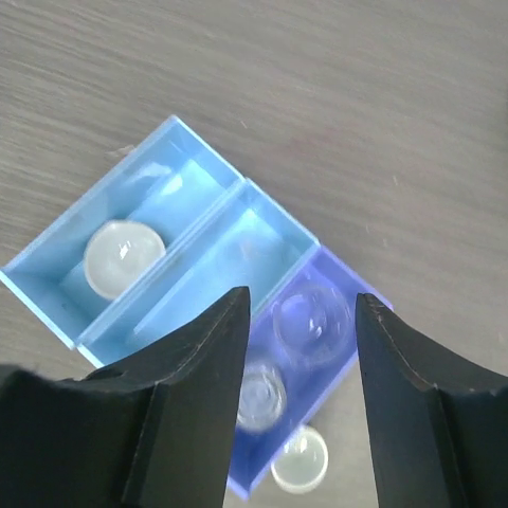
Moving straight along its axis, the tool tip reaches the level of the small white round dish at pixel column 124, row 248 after 13.7 cm.
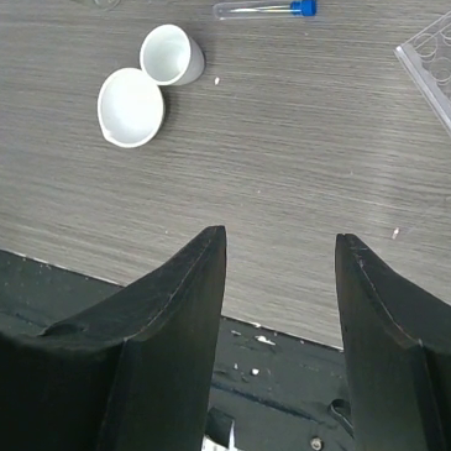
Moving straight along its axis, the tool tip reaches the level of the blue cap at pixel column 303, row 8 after 24.5 cm.
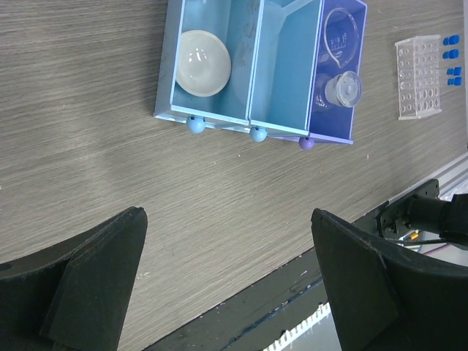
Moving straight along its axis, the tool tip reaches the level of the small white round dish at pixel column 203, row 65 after 19.7 cm.
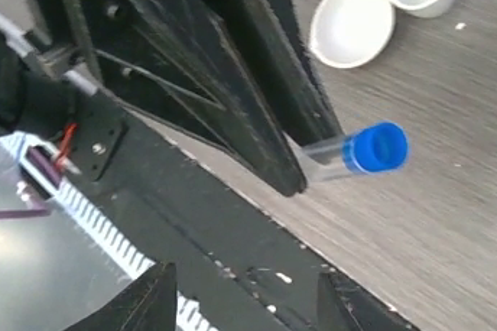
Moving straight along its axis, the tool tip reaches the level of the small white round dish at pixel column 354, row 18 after 29.3 cm.
